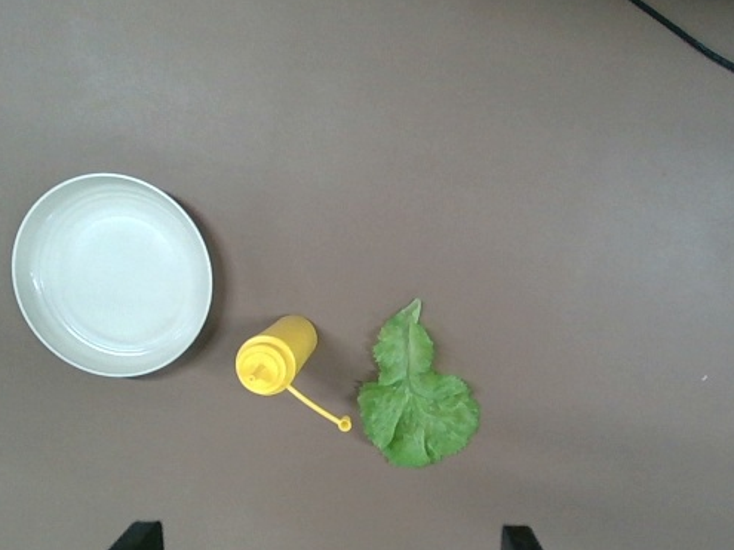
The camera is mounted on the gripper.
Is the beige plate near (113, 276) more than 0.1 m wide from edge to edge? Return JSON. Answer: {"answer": true}
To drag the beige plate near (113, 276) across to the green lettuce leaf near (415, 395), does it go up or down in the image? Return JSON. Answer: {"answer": "down"}
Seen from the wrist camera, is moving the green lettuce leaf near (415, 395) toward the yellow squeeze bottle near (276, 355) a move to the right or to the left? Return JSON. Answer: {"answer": "left"}
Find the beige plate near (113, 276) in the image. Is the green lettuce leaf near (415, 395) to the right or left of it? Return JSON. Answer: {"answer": "right"}
